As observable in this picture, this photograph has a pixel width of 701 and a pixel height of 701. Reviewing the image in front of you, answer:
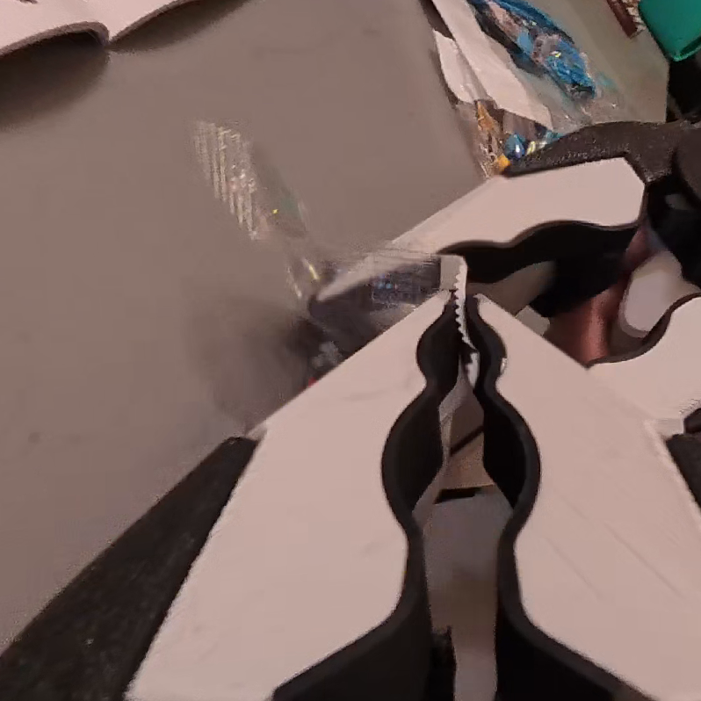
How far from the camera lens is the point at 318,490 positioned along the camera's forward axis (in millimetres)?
88

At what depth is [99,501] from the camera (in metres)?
0.167

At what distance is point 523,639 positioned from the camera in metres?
0.067

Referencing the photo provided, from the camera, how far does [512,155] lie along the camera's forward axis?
41.9 cm

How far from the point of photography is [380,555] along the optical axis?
0.255 feet

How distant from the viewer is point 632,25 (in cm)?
108.2
